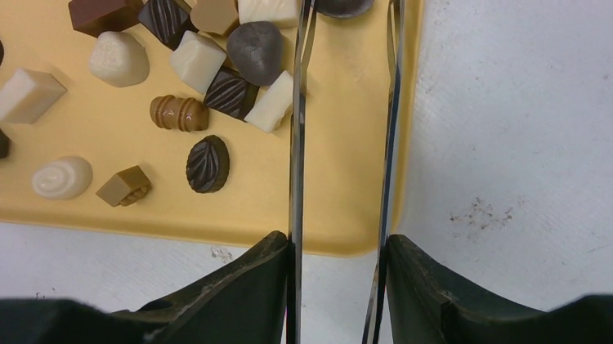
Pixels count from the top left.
Which image direction, left or right, takes a centred tool toward the white swirl?
1. left 2. right
Answer:
1.
Swinging the camera to the right, is the white swirl lost from view earlier or later than the middle of the current shot?
1. later 2. earlier
Answer:
2.
